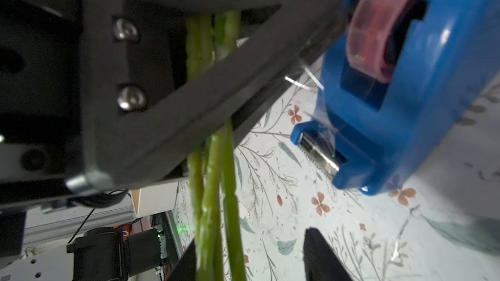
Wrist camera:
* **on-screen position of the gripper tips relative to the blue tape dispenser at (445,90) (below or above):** Below.
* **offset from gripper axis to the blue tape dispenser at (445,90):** Right: 6.3 cm and up: 6.0 cm.
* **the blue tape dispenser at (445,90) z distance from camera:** 7.7 cm.
